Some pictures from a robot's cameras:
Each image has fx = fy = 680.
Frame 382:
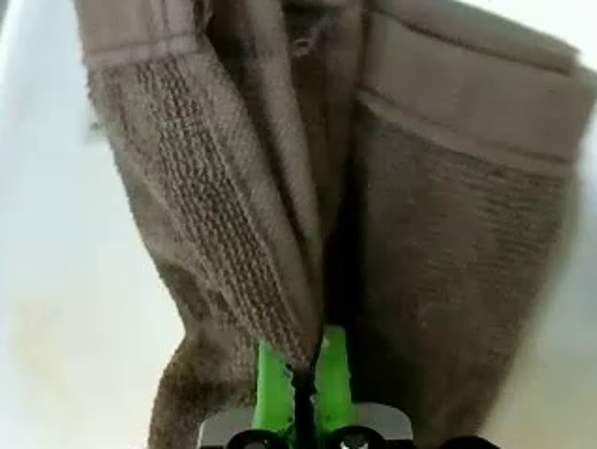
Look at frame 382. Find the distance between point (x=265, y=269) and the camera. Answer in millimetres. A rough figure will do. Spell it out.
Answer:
One hundred twenty-six millimetres
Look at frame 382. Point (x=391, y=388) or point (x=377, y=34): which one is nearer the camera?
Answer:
Point (x=377, y=34)
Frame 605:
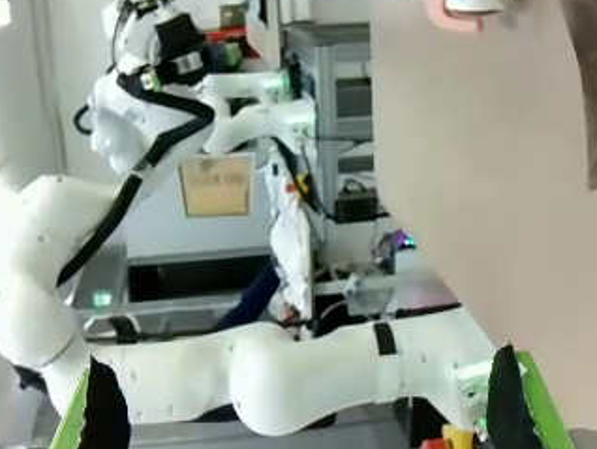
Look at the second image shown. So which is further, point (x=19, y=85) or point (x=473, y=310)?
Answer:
Point (x=19, y=85)
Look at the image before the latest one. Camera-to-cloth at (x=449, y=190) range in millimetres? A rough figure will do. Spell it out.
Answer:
One hundred thirty-six millimetres
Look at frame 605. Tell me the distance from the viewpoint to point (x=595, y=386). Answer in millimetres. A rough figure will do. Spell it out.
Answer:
Four hundred fifty-nine millimetres
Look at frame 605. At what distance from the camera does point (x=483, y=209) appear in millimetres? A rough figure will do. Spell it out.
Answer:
Six hundred forty-five millimetres
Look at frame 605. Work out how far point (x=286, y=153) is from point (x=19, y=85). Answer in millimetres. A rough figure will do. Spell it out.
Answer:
Three thousand seventy millimetres
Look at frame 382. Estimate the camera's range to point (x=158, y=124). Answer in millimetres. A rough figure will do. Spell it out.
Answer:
One hundred twenty millimetres
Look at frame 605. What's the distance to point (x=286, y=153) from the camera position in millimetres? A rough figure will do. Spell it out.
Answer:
Two thousand six hundred twenty-eight millimetres
